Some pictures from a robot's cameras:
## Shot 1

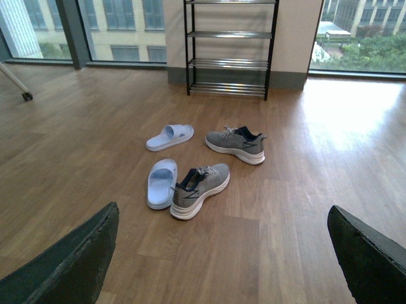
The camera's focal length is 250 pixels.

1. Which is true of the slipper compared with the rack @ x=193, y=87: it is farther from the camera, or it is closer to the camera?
Closer
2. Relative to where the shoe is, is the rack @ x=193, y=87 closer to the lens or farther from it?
Farther
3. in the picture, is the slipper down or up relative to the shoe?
Up
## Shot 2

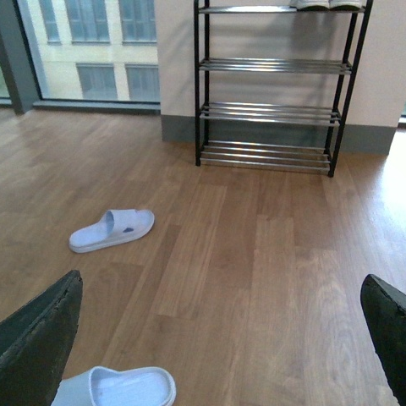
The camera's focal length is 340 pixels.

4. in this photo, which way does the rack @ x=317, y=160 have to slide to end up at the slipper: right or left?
Left
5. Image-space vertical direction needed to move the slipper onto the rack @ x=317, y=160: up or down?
Up
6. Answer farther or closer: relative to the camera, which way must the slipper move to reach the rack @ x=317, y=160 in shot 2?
Farther
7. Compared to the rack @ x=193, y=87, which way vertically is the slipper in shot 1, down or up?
Down
